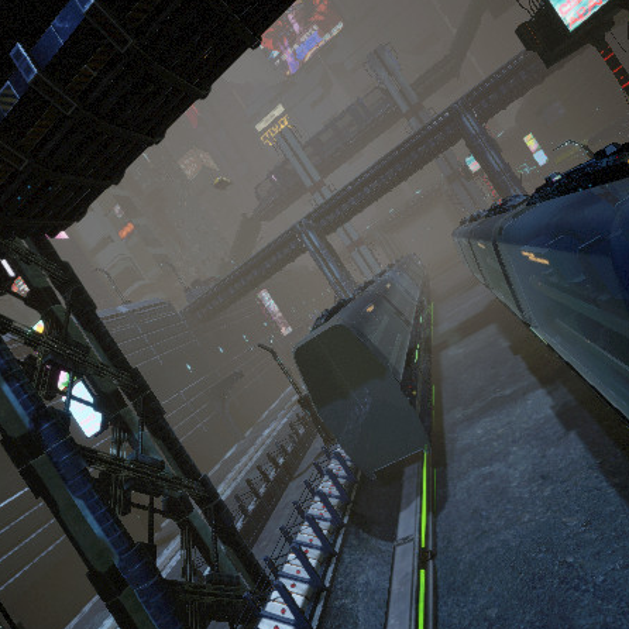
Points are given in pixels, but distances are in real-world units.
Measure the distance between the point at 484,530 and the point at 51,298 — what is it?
11794 millimetres

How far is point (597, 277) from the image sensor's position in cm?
685

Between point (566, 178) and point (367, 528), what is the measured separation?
10.1m

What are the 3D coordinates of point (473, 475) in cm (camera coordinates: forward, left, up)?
(1351, -459, -477)

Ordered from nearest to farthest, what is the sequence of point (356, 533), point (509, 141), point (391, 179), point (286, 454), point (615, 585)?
point (615, 585) < point (356, 533) < point (286, 454) < point (391, 179) < point (509, 141)

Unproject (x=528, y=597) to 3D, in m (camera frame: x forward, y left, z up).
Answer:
(8.53, -3.91, -5.26)

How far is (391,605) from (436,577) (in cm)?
169

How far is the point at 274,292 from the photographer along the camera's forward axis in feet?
201

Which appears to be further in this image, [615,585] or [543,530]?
[543,530]

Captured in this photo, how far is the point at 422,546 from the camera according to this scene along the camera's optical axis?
37.0 feet

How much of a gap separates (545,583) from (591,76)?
4909 cm

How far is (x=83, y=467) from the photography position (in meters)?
7.72

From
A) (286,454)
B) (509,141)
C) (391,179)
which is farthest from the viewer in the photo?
(509,141)

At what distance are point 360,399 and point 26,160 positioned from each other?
10731mm

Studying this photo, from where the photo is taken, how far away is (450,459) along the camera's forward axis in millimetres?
15271

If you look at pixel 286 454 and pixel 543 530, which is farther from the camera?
pixel 286 454

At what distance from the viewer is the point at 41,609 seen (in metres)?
17.6

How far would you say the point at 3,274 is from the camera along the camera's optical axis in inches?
408

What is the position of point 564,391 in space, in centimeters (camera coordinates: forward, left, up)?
(1525, -800, -253)

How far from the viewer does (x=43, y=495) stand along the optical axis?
7.96m

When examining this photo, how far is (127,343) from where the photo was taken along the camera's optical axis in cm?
3083

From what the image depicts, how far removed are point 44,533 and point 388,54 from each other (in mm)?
57416

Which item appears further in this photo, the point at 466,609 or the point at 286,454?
the point at 286,454
